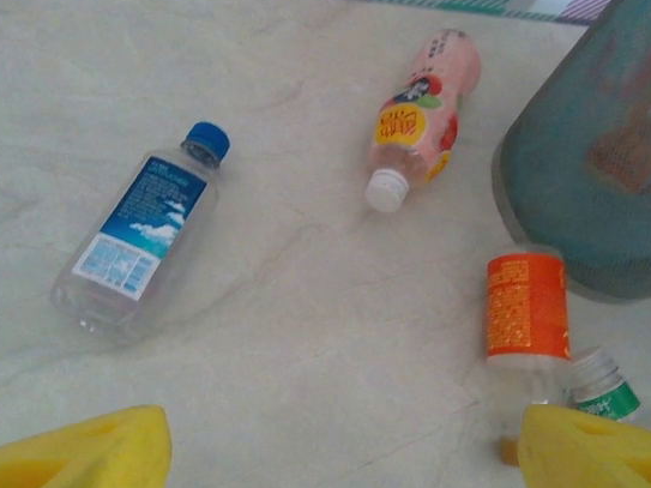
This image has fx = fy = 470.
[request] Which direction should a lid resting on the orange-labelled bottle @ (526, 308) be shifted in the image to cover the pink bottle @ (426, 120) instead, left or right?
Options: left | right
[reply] left
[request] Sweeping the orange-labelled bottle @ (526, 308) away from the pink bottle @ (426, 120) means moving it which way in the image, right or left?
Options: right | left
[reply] right
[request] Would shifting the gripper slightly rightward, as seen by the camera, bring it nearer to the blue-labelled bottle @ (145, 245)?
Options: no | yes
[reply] no
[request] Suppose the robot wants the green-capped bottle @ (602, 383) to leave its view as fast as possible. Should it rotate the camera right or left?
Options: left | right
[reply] left
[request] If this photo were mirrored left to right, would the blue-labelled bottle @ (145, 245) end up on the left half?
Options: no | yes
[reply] no
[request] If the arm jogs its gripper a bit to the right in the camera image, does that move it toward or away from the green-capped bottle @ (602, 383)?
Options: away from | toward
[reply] toward
